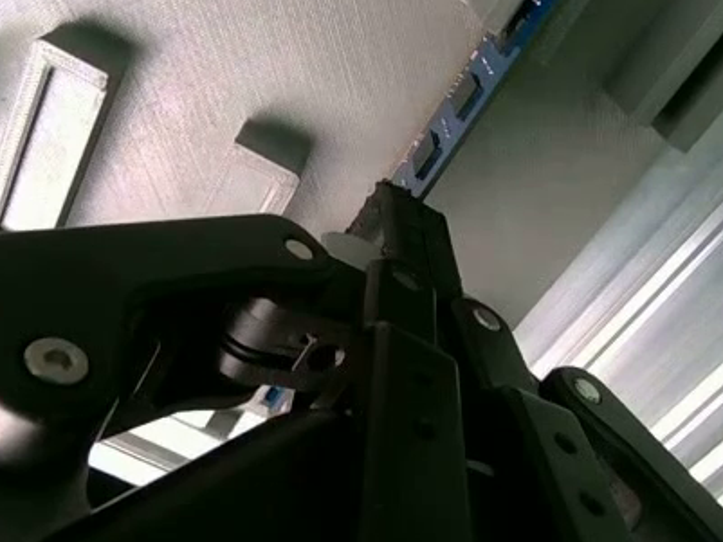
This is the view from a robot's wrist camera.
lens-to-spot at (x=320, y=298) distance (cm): 11.8
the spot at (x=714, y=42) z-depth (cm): 14.2
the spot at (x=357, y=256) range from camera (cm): 13.4
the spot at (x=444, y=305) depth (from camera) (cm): 13.1
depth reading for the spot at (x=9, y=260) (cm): 8.3
